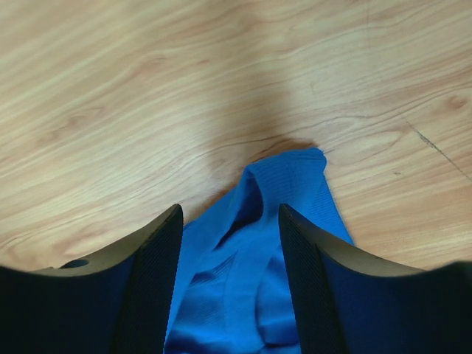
- Is the blue cloth @ [231, 306] at a distance of less than 20 centimeters from the tips of the gripper fingers?
= Yes.
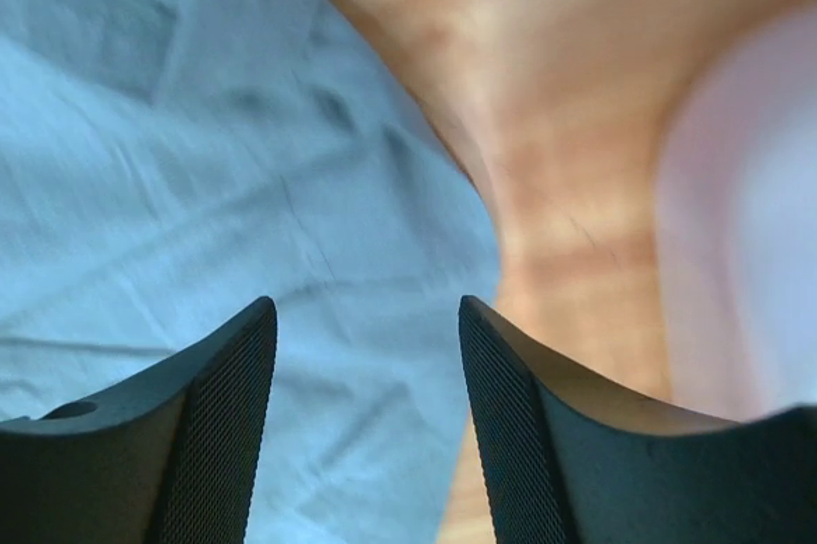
- Is the grey garment @ [112, 213] at a distance of less than 40 centimeters from the tips of the gripper fingers?
= Yes.
